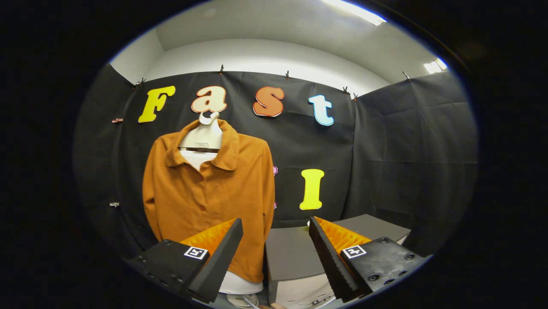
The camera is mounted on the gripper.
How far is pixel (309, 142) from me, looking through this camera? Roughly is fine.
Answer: 0.90 m.
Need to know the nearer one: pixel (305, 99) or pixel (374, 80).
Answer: Pixel (305, 99), by the look of it.
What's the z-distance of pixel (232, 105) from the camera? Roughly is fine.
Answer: The depth is 0.77 m.
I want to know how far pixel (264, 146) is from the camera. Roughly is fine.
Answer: Maybe 0.41 m.
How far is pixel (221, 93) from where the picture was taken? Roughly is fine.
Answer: About 0.75 m from the camera.
